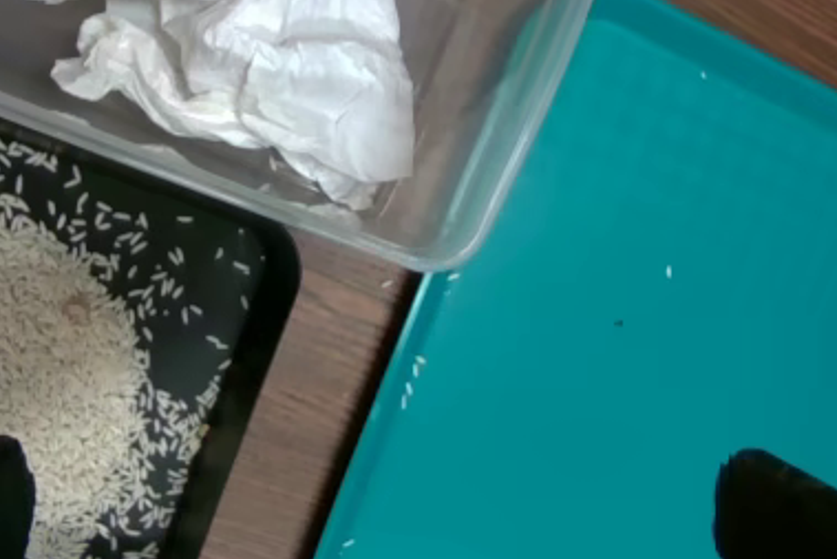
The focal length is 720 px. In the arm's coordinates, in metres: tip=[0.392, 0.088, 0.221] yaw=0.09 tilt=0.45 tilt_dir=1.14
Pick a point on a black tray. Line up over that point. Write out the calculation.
Black tray: pixel (255, 268)
Going straight down, the gripper lands at: (253, 263)
Gap right in the picture ≈ 0.001 m
Gap up in the picture ≈ -0.002 m
Picture right, in the arm's axes = (cos(yaw), sin(yaw)) = (cos(0.09), sin(0.09)) = (0.996, 0.090)
Picture up, in the arm's axes = (-sin(yaw), cos(yaw)) = (-0.090, 0.996)
Move = gap right * picture right + gap up * picture up = 0.001 * (0.996, 0.090) + (-0.002) * (-0.090, 0.996) = (0.001, -0.002) m
Goal = tip + move = (0.392, 0.088) + (0.001, -0.002) = (0.393, 0.086) m
Distance to move = sqrt(0.001^2 + (-0.002)^2) = 0.002 m
Lined up already (within 0.02 m)? 0.002 < 0.02, so yes
